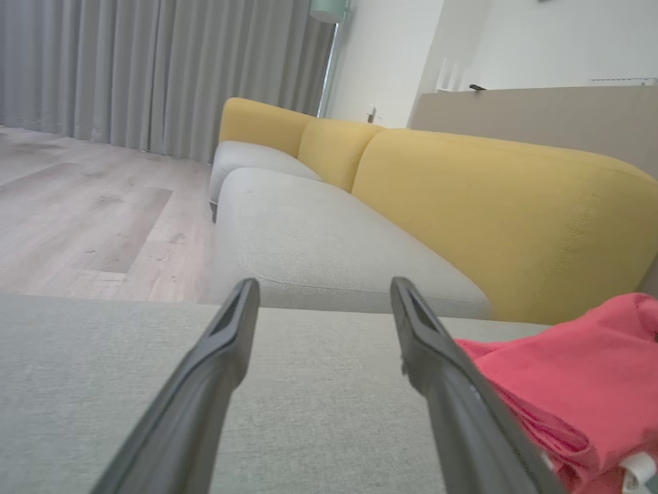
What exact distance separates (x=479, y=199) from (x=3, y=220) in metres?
1.626

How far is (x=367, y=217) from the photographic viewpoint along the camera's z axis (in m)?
1.002

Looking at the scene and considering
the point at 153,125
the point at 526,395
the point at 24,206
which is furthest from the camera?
the point at 153,125

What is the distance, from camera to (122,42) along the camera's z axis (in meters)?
2.845

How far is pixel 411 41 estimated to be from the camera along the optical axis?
1.928 m

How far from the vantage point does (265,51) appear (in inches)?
126.20

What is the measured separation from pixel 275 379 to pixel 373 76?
8.191 feet

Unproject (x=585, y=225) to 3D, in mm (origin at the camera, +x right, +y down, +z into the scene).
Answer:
(496, -42, 648)

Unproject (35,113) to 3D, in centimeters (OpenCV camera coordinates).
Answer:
(-255.4, -116.8, 281.0)

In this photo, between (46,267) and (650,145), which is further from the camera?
(46,267)

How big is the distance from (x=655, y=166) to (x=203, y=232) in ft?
5.173

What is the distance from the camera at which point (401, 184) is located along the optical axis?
4.071ft

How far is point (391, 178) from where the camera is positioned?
4.352 ft

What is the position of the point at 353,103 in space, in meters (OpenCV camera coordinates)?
(0.187, -1.111, 2.647)

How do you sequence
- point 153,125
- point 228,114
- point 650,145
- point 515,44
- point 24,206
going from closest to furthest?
1. point 650,145
2. point 24,206
3. point 515,44
4. point 228,114
5. point 153,125

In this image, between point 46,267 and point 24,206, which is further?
point 24,206

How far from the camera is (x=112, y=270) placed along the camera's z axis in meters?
1.059

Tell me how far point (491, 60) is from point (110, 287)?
195.3cm

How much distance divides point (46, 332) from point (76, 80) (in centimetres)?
357.1

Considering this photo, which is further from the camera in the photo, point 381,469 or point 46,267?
point 46,267

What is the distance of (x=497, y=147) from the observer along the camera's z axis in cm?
90.0

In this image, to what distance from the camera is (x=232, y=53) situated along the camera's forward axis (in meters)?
3.129

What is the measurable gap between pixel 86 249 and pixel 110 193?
771 mm
